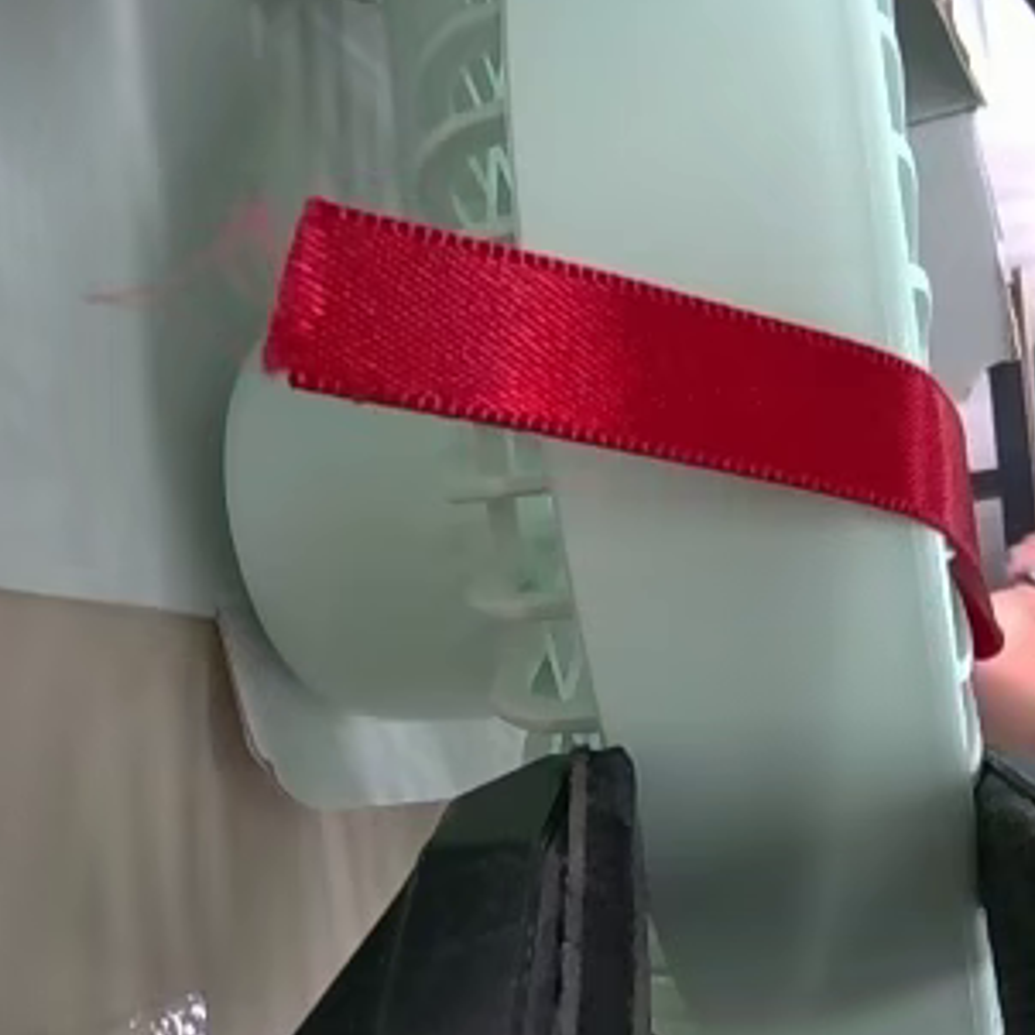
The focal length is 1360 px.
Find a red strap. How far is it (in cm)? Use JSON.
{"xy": [399, 313], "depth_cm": 7.9}
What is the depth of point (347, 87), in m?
0.183
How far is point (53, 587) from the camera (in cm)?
12.2
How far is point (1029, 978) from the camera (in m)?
0.085
